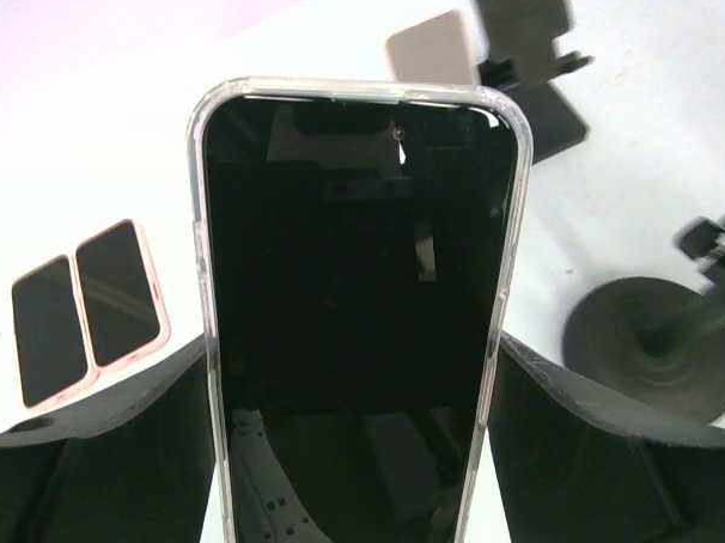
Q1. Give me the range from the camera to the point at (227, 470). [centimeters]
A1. Looks like 12.8 centimeters.

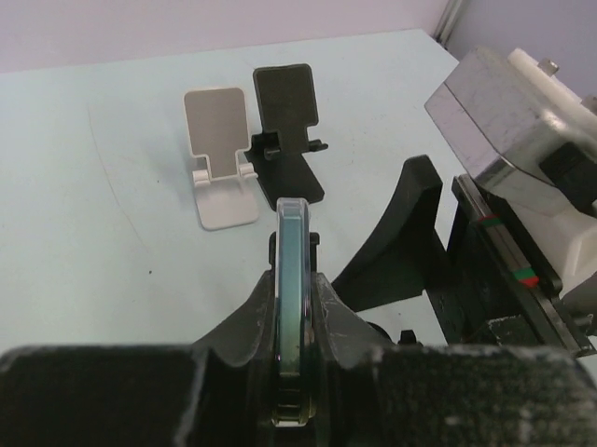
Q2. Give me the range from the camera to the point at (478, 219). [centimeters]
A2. Looks like 14.6 centimeters.

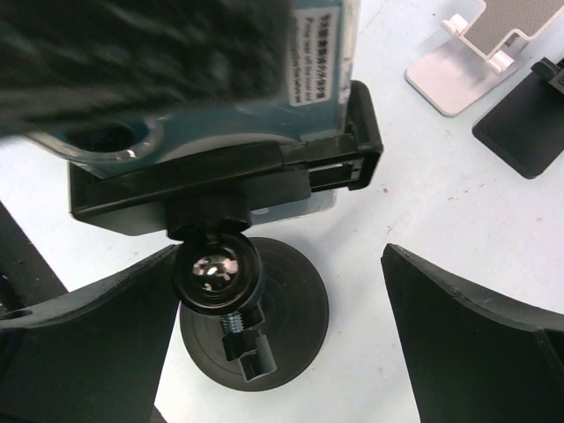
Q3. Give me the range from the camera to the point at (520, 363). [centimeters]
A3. Looks like 6.3 centimeters.

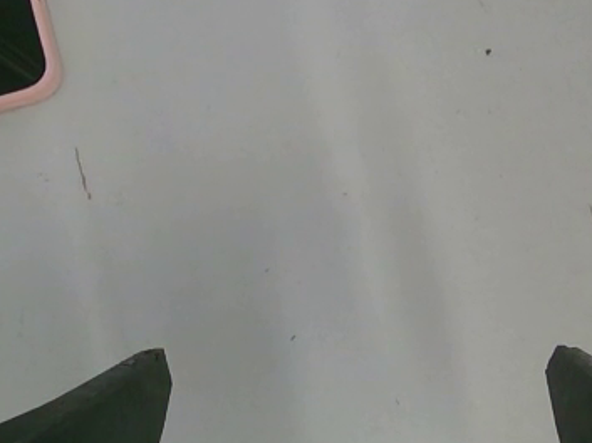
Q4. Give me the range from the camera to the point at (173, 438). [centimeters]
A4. Looks like 29.5 centimeters.

